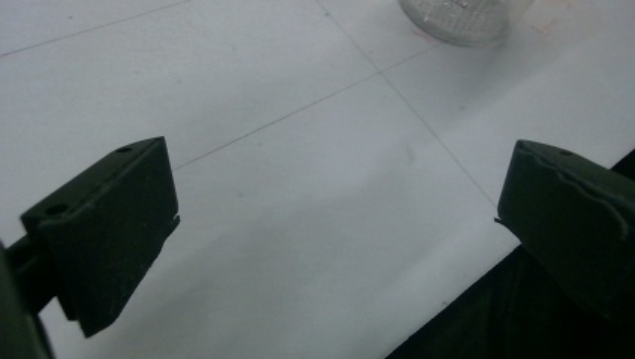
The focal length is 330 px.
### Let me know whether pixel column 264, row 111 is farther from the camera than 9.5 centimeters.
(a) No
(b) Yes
b

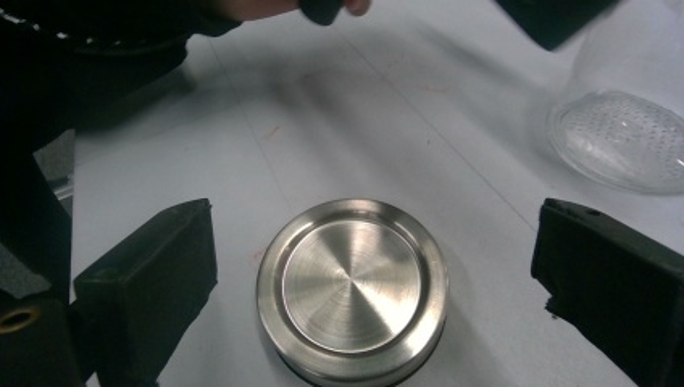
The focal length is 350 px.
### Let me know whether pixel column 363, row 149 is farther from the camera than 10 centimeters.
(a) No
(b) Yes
b

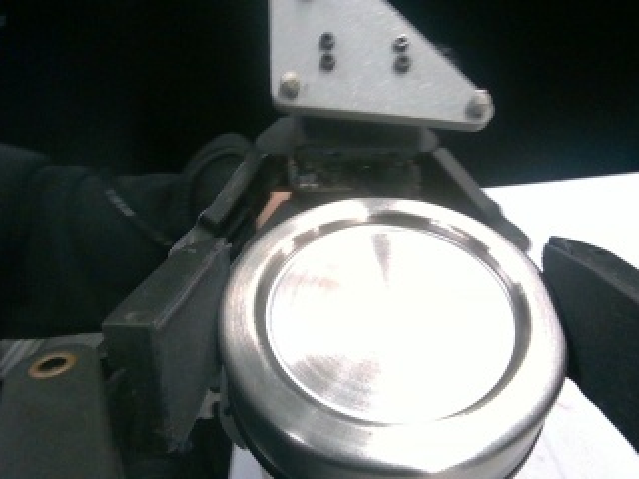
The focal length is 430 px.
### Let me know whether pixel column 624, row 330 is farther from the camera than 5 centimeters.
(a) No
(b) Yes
b

